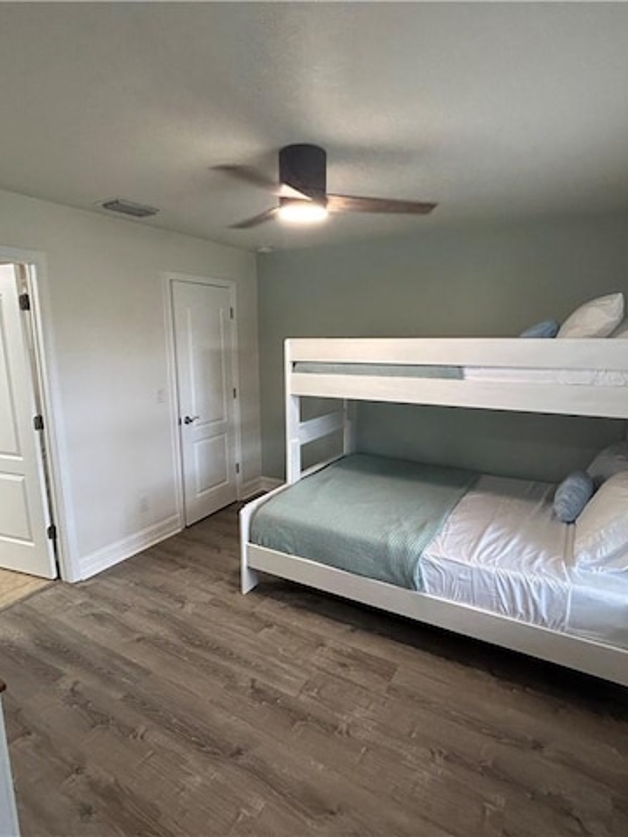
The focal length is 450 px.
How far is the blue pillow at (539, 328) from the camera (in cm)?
248.6
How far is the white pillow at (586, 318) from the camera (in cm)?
224.4
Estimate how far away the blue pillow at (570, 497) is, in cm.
250.2
